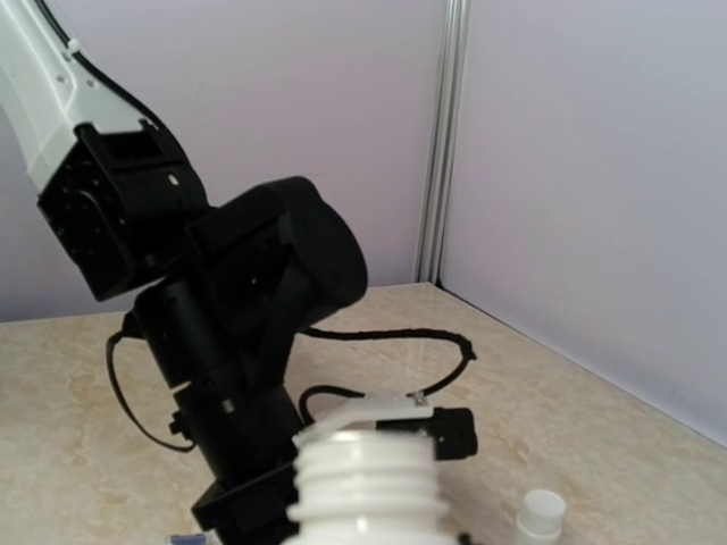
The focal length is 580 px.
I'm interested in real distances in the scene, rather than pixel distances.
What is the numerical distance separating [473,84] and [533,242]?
0.936ft

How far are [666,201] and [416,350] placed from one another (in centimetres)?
35.2

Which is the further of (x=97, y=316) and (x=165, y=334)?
(x=97, y=316)

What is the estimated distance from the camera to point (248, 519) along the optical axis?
0.837 feet

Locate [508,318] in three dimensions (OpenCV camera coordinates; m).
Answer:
(0.234, 0.071, 0.884)

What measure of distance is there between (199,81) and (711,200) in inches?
25.97

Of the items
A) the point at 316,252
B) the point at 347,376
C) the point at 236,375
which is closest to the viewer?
the point at 316,252

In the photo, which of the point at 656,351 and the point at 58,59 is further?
the point at 656,351

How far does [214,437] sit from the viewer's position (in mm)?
280

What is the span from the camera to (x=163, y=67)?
730mm

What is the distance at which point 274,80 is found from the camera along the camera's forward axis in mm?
811

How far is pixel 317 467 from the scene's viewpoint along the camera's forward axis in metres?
0.084

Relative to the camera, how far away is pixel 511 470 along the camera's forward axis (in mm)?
493

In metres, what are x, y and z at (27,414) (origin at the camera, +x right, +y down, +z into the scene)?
(-0.312, 0.134, 0.495)

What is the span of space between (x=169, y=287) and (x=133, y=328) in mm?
49

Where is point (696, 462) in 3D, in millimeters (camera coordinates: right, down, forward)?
(337, 189, 511)

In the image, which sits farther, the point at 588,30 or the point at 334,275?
the point at 588,30

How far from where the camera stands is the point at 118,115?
30.0cm

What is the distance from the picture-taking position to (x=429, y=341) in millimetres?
753

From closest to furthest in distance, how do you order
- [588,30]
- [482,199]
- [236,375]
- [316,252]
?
1. [316,252]
2. [236,375]
3. [588,30]
4. [482,199]

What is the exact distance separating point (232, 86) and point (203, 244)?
1.902 feet

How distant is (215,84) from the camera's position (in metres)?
0.772

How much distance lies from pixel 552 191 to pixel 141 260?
0.642 meters
